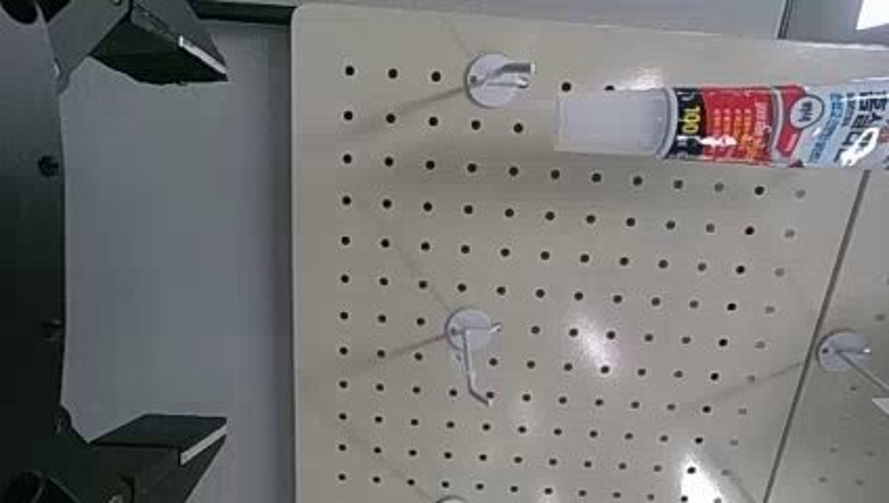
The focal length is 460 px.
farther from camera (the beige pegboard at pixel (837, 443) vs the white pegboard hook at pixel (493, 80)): the beige pegboard
